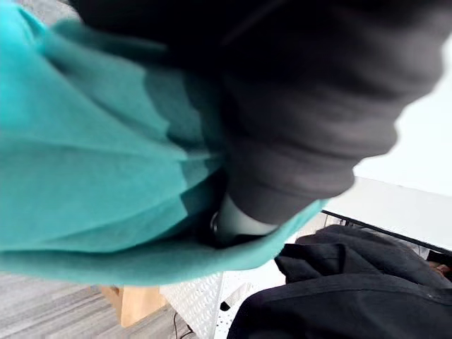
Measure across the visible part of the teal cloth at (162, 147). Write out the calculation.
Physical span ≈ 9.1 cm
Edges: (162, 45), (162, 284)
Apparent span = 284 − 45 = 239 px
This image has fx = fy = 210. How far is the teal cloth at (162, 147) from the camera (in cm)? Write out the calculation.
Distance from the camera = focal length × physical span ÷ apparent span = 210 × 9.1 ÷ 239 = 8.0 cm
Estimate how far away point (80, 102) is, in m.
0.079
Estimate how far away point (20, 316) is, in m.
0.566
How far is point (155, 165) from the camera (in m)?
0.082
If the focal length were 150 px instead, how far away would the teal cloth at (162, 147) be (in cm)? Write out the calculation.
Distance from the camera = focal length × physical span ÷ apparent span = 150 × 9.1 ÷ 239 = 5.7 cm
